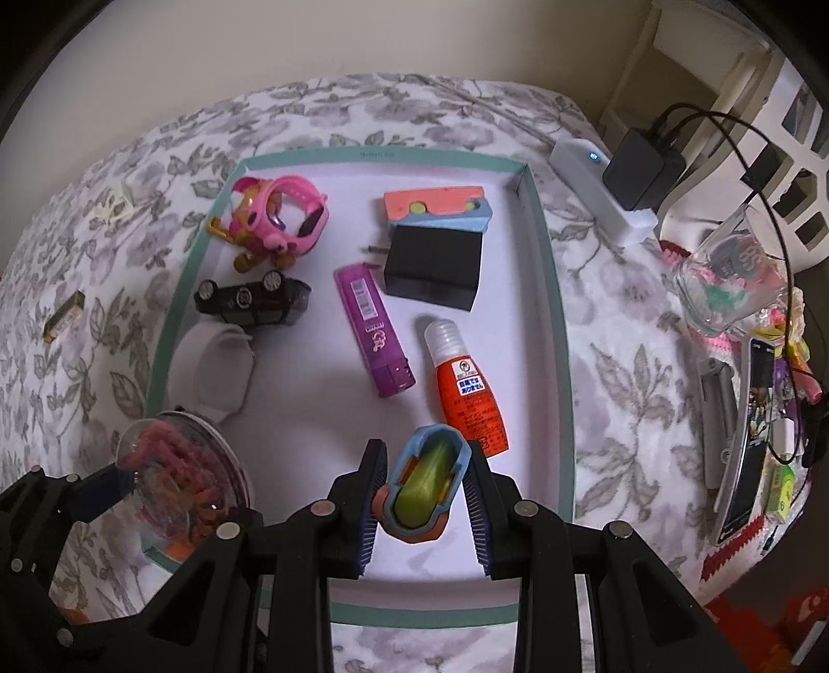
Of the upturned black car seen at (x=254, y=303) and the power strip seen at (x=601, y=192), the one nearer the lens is the upturned black car.
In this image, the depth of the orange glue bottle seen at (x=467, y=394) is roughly 15.0 cm.
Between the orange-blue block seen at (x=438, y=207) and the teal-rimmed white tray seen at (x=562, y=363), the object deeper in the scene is the orange-blue block.
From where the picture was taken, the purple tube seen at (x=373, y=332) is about 16.7 cm away.
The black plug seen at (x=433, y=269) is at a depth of 16.2 cm.
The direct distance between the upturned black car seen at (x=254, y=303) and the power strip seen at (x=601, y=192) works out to 26.8 cm.
